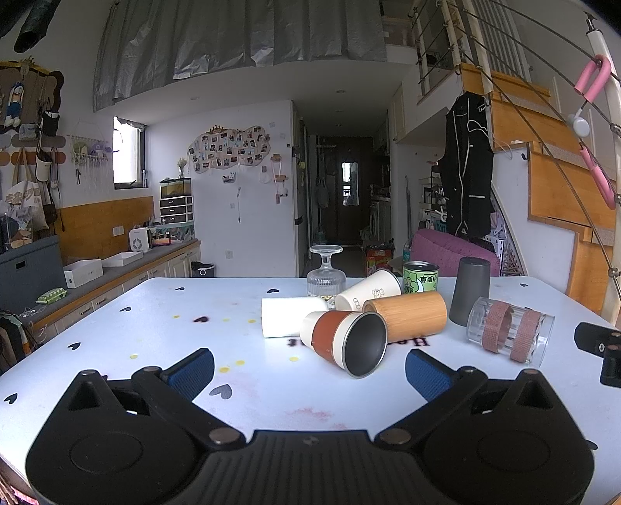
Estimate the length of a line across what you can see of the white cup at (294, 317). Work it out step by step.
Real span ≈ 5.9 cm
Edge pixels: (294, 297), (295, 336)
Span in pixels = √((295 − 294)² + (336 − 297)²) = 39 px
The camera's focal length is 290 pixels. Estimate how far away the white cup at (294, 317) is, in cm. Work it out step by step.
Depth = focal length × real span / span in pixels = 290 × 5.9 / 39 = 43.9 cm
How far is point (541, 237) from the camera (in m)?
0.661
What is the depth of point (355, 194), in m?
4.528
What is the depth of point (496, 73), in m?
0.861
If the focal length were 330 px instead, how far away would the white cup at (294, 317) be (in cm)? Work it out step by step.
Depth = focal length × real span / span in pixels = 330 × 5.9 / 39 = 49.9 cm
